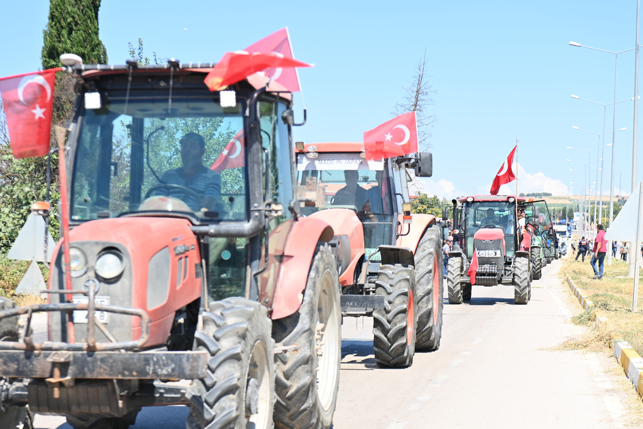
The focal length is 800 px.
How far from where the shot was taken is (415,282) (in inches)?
407

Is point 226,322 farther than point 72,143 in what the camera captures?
No

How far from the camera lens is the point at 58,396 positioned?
4.50m

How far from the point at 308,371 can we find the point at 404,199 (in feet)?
19.7

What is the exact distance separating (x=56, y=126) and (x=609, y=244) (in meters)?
49.9

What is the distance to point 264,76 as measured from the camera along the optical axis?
572 cm

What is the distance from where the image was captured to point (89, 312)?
4361 mm

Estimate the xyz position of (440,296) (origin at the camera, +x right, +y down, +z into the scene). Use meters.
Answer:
(1.80, 1.23, 11.97)

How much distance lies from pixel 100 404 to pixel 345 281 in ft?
15.6

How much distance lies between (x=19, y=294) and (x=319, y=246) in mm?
10404

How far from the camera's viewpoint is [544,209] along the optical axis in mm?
43028

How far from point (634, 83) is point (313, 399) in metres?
23.8

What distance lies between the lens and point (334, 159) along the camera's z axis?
10.6m

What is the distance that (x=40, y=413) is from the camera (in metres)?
4.64

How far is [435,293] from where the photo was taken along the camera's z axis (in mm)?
11653

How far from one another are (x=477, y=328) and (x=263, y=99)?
397 inches

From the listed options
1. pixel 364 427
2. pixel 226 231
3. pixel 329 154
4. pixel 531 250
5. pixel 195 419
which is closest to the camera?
pixel 195 419

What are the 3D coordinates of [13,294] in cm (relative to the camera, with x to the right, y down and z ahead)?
(-595, 154, 1554)

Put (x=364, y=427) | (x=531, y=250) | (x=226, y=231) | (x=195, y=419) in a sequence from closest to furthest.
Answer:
(x=195, y=419)
(x=226, y=231)
(x=364, y=427)
(x=531, y=250)

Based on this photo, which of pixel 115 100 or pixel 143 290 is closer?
pixel 143 290

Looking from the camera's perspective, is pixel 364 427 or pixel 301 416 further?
pixel 364 427

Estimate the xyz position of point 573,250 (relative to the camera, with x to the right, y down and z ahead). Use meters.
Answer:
(20.83, 2.98, 65.54)

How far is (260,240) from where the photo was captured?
5.54 meters
